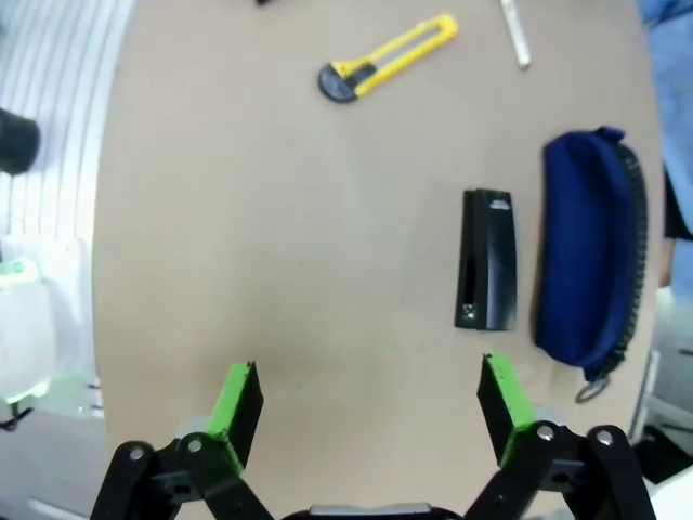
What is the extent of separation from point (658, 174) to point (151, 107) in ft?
1.790

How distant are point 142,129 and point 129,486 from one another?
29.1 centimetres

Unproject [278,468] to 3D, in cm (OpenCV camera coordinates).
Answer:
(-6.1, 18.1, 32.0)

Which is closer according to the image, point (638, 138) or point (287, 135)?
point (287, 135)

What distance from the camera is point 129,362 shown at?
0.293m

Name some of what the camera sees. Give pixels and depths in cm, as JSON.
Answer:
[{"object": "stapler", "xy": [487, 260], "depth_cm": 28.6}, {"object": "knife", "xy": [388, 54], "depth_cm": 30.7}, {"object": "pouch", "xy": [588, 265], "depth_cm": 29.4}]

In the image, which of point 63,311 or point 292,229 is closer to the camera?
point 292,229

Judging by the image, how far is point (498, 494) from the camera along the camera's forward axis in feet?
0.228

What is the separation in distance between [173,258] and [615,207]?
361 mm

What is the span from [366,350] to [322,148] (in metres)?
0.168

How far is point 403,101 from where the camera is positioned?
31.2 cm

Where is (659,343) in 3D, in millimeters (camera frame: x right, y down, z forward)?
(1458, 358, 1398)

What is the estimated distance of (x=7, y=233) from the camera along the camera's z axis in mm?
377

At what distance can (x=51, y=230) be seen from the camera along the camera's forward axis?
0.392 meters

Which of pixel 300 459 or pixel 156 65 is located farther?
pixel 300 459

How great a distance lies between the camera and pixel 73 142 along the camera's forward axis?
39.0cm

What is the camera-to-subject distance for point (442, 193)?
322 millimetres

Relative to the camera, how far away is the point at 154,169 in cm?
28.6
